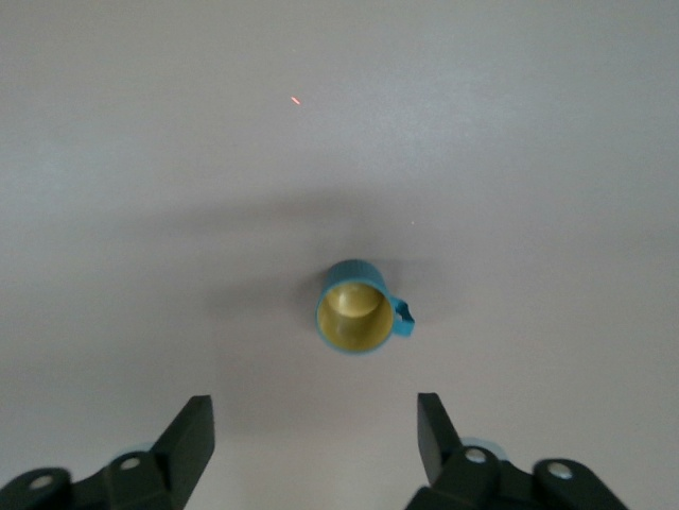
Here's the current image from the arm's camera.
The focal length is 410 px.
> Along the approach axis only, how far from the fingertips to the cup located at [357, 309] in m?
about 0.35 metres
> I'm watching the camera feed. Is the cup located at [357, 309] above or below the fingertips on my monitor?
above
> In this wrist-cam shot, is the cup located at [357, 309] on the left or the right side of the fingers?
right
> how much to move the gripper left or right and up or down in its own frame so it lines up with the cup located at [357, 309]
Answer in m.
0.03 metres right; 0.05 metres down
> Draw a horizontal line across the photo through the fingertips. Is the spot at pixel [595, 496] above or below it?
below
